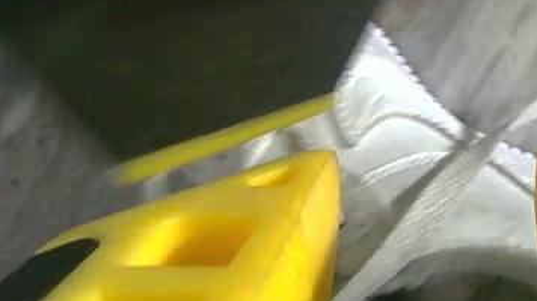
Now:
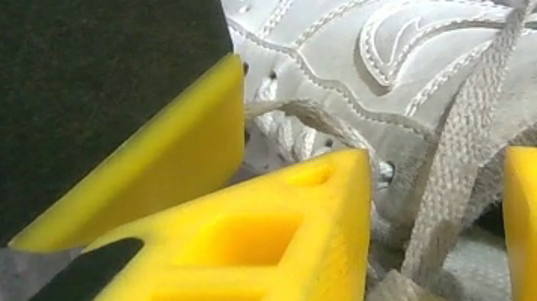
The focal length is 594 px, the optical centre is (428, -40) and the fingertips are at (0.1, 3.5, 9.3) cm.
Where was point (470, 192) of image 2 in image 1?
[399, 273]
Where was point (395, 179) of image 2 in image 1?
[344, 233]
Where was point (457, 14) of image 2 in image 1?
[421, 108]
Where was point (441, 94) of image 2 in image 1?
[400, 178]
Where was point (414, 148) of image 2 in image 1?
[367, 214]
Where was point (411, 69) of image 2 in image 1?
[374, 139]
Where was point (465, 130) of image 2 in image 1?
[420, 224]
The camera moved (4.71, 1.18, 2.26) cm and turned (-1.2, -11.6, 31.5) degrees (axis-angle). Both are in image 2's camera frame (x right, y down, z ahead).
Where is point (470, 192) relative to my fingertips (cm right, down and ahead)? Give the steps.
Match in image 1: (399, 273)
Lens distortion: small
With the camera's turn undone = (399, 273) rotated by (1.2, 11.6, -31.5) degrees = (684, 205)
Shift in x = 684 - 470 = 214 px
Pixels from centre = 684 - 428 = 256 px
Depth = (focal length * move right - pixels from centre * move ahead) / shift = (594 * 4.71 - 256 * 2.26) / 214 = (2797.74 - 578.56) / 214 = 2219.18 / 214 = 10.4 cm
Right of the camera = (x - centre x) * depth / focal length = (470 - 428) * 10.4 / 594 = 0.7 cm
Down from the camera = (y - centre y) * depth / focal length = (192 - (-40)) * 10.4 / 594 = 4.1 cm
From the fingertips = (right, down, depth) - fingertips = (0.7, 4.1, 10.4) - (0.1, 3.5, 9.3) = (0.6, 0.6, 1.1) cm
If I closed now, would that point be between the fingertips? maybe
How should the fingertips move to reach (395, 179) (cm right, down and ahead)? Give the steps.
Match in image 1: (344, 233)
Lens distortion: small
With the camera's turn undone = (344, 233) rotated by (1.2, 11.6, -31.5) degrees = (612, 194)
Shift in x = 612 - 395 = 217 px
Pixels from centre = 612 - 428 = 184 px
Depth = (focal length * move right - pixels from centre * move ahead) / shift = (594 * 4.71 - 184 * 2.26) / 217 = (2797.74 - 415.84) / 217 = 2381.9 / 217 = 11.0 cm
Right of the camera = (x - centre x) * depth / focal length = (395 - 428) * 11.0 / 594 = -0.6 cm
Down from the camera = (y - centre y) * depth / focal length = (179 - (-40)) * 11.0 / 594 = 4.1 cm
From the fingertips = (right, down, depth) - fingertips = (-0.6, 4.1, 11.0) - (0.1, 3.5, 9.3) = (-0.7, 0.6, 1.7) cm
If I closed now, would that point be between the fingertips? maybe
